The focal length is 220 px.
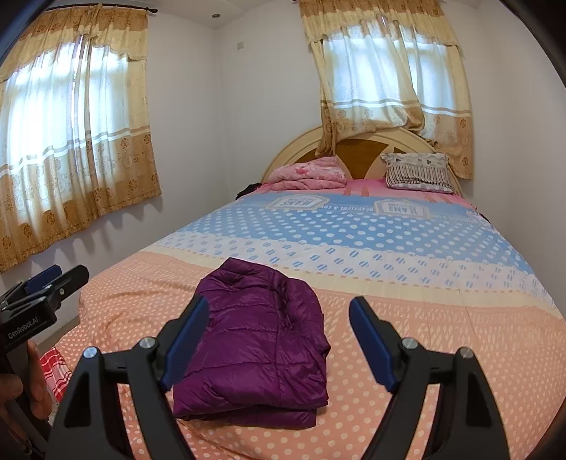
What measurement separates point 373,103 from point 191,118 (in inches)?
67.59

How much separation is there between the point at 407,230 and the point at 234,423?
841mm

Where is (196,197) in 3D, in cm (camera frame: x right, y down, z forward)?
(-88.8, -34.1, 212.3)

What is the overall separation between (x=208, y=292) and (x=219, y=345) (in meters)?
0.13

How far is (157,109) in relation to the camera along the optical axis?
1.50 m

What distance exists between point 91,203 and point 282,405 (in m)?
1.63

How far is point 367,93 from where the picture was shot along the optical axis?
4.921ft

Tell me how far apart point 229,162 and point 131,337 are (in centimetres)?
232.1

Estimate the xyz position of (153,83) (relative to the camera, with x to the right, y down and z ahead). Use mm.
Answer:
(-1132, -1334, 1379)

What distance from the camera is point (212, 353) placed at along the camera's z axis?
0.26 metres

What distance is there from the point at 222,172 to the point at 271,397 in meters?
2.50

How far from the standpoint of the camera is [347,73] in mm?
1508

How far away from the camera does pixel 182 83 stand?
1.67 metres

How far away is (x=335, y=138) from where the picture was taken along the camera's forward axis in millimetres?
1776

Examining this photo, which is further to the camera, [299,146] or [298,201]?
[299,146]

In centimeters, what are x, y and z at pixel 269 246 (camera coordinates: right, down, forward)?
(-4.8, 5.6, 74.9)

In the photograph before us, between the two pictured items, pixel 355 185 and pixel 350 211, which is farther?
pixel 355 185

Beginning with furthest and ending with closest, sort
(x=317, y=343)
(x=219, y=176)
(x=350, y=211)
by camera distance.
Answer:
(x=219, y=176) → (x=350, y=211) → (x=317, y=343)

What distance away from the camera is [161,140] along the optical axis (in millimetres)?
1619

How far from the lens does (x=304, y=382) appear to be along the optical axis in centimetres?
21.7

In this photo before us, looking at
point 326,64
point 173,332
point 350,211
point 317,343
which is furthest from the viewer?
point 326,64

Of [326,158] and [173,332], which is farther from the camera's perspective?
[326,158]

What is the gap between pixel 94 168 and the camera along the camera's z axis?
1035mm
